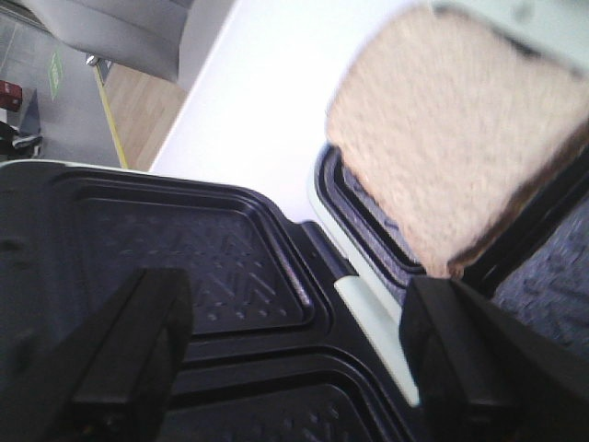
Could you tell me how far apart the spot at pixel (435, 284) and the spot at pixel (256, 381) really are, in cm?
Close to 10.9cm.
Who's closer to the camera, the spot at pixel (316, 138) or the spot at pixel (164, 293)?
The spot at pixel (164, 293) is nearer the lens.
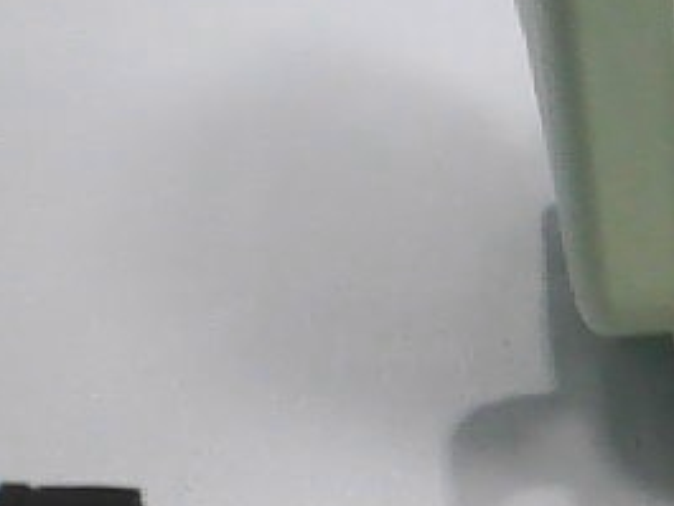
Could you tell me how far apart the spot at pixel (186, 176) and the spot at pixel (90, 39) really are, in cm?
Close to 15.7cm.
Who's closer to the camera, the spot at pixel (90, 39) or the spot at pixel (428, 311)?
The spot at pixel (428, 311) is nearer the lens.
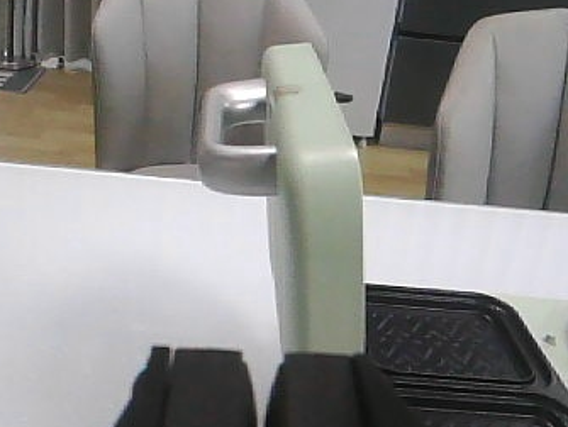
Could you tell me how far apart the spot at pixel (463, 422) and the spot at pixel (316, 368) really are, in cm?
Close to 41.5cm.
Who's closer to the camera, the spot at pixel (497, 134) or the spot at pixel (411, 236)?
The spot at pixel (411, 236) is nearer the lens.
